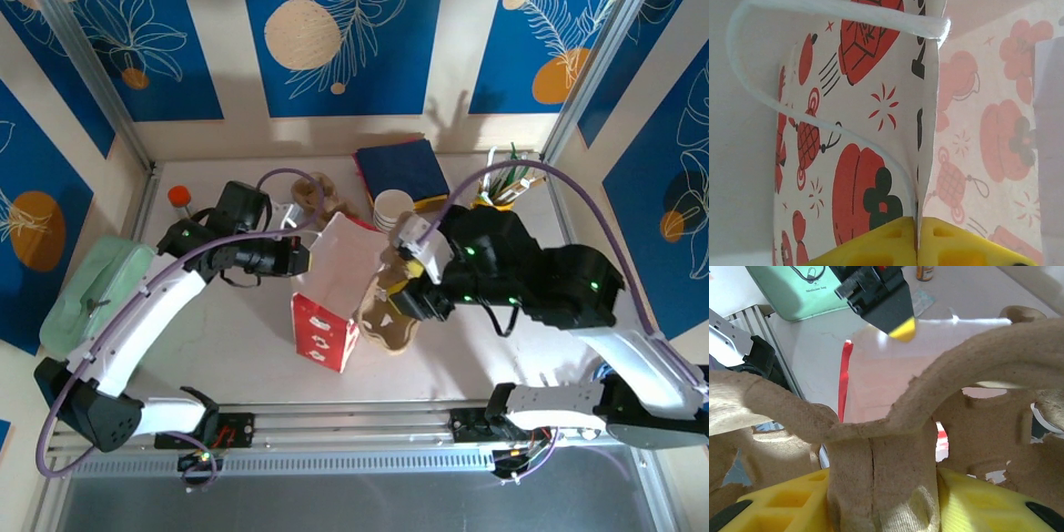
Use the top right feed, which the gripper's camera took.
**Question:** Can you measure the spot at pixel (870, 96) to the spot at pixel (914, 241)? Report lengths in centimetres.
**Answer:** 7.9 cm

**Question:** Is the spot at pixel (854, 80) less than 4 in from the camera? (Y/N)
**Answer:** N

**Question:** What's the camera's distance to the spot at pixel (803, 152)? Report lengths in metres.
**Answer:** 0.219 m

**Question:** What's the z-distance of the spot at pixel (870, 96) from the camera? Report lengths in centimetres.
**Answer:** 13.9 cm

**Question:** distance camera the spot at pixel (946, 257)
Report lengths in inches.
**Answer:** 2.8 in

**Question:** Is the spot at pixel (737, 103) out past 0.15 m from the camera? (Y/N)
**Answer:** Y

